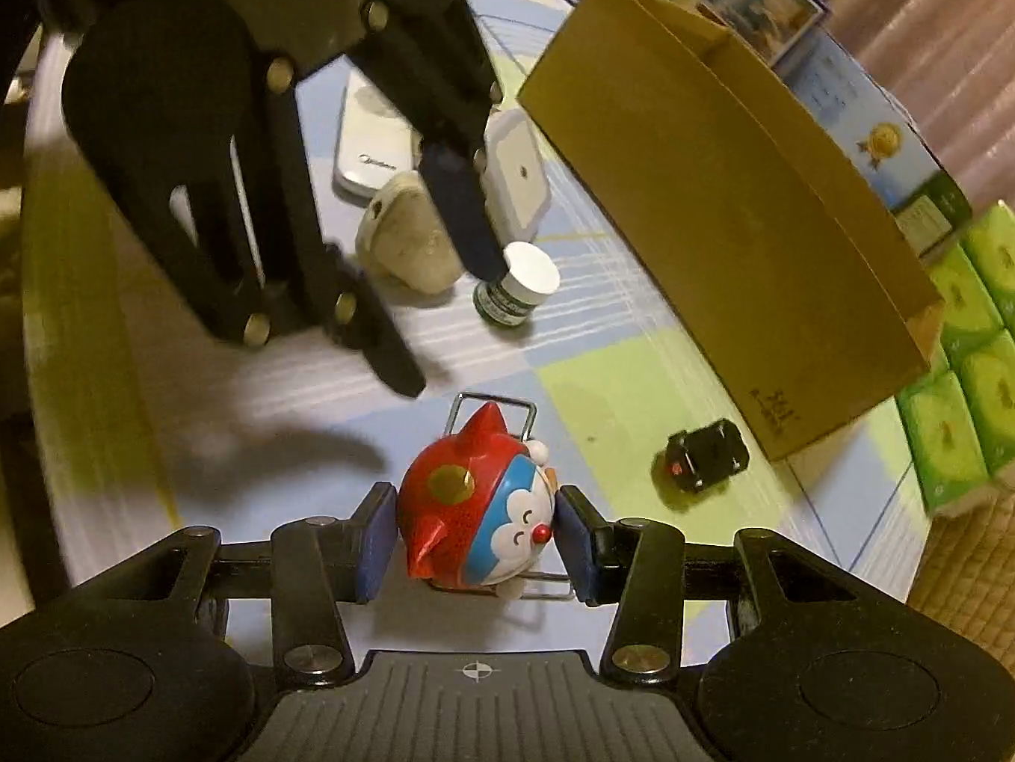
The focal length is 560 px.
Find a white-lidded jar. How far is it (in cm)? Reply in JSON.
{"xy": [534, 277], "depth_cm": 25.4}
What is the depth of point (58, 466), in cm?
14.6
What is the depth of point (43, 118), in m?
0.199
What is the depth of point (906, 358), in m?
0.240
